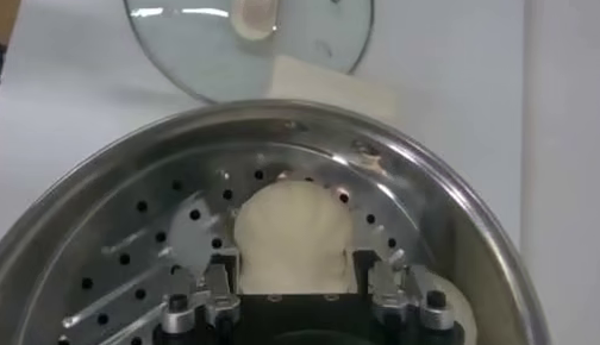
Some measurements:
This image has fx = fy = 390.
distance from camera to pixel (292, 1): 449 millimetres
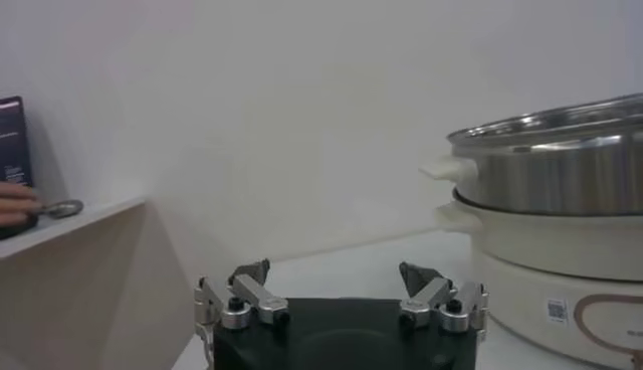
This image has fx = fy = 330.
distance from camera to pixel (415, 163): 682 millimetres
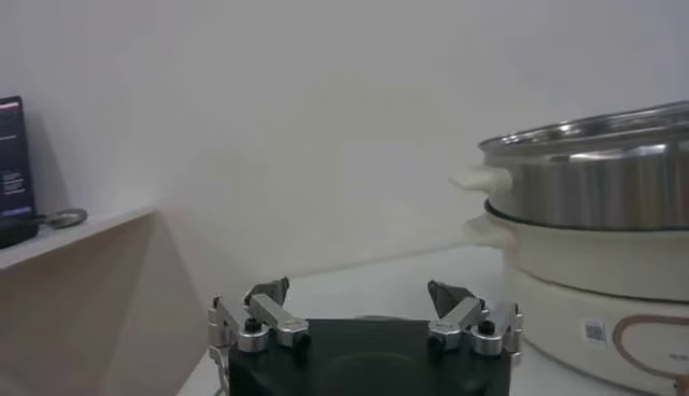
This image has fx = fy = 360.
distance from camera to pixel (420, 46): 638 millimetres
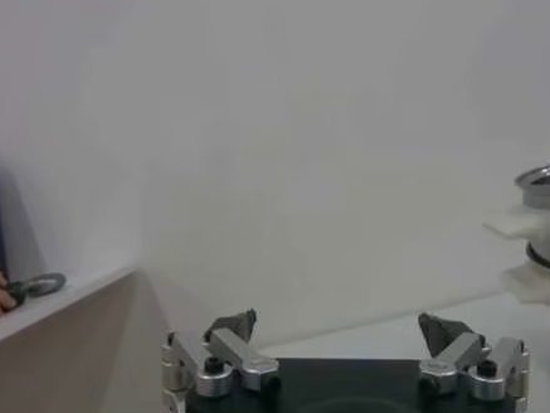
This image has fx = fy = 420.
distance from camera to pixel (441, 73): 629 millimetres
